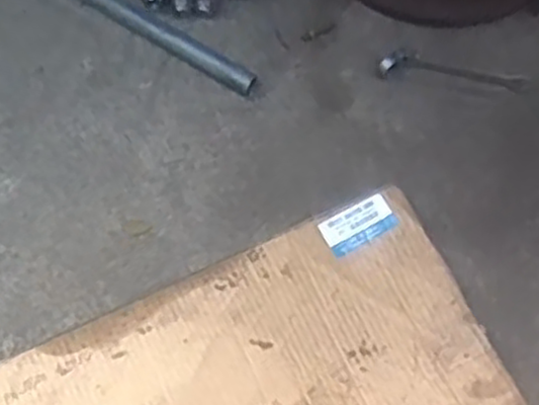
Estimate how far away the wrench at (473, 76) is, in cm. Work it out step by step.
Edge pixels: (376, 65), (527, 81)
Physical span parallel to the image plane ≈ 14.5 cm
Apparent span = √((527 - 376)² + (81 - 65)²) = 152 px
Focal length ≈ 770 px
Depth = focal length · physical span / apparent span = 770 · 14.5 / 152 = 73.5 cm
